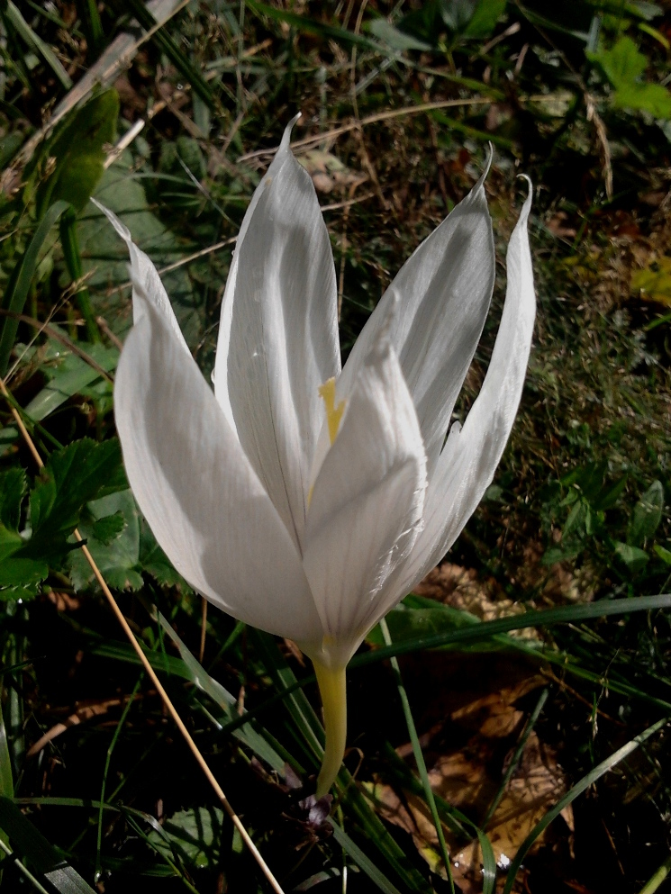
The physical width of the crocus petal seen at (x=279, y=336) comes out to 1 cm.
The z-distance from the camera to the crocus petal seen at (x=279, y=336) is 12 cm.
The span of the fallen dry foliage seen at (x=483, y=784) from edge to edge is 3 cm.
